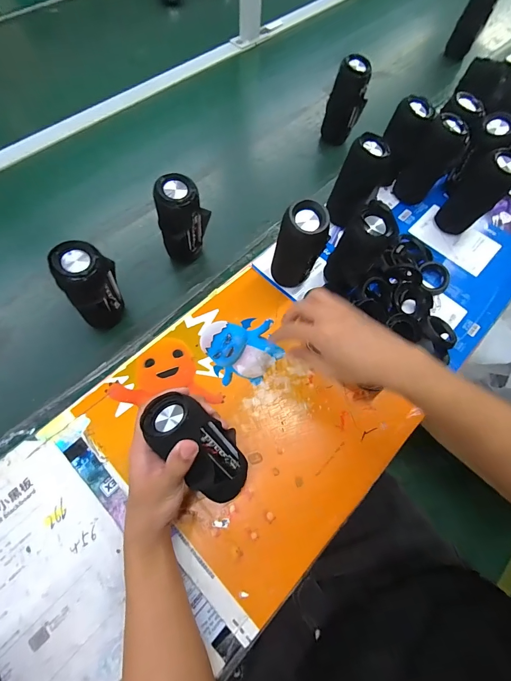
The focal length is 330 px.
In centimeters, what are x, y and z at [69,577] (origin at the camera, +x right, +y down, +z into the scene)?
(-22.2, 28.3, 39.3)

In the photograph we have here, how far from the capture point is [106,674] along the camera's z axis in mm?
359

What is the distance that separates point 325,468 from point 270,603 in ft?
0.56

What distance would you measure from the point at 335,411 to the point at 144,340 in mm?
314

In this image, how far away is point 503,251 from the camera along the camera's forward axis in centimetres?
62.8

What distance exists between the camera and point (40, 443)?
0.45m

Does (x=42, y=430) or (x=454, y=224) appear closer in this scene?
(x=42, y=430)

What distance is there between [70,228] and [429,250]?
75.9 cm

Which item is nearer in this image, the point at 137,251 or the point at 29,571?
the point at 29,571

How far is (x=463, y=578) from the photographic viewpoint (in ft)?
1.23

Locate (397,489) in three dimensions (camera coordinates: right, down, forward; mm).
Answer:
(224, 236, 521)

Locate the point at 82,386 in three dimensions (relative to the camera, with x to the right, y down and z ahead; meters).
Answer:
(-0.253, 0.068, 0.483)

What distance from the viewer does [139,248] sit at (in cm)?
61.5

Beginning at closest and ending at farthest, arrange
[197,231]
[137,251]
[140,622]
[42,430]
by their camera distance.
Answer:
[140,622], [42,430], [197,231], [137,251]

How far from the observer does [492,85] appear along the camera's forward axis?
659 millimetres

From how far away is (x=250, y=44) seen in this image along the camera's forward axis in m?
0.94

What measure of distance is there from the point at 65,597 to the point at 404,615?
1.289 ft

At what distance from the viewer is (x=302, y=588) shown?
462 mm

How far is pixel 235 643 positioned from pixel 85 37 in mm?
1562

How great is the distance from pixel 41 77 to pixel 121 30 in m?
0.30

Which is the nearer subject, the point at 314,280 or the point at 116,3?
the point at 314,280

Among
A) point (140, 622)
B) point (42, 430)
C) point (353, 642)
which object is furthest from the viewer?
point (42, 430)

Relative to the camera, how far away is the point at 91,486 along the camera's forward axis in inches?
16.99
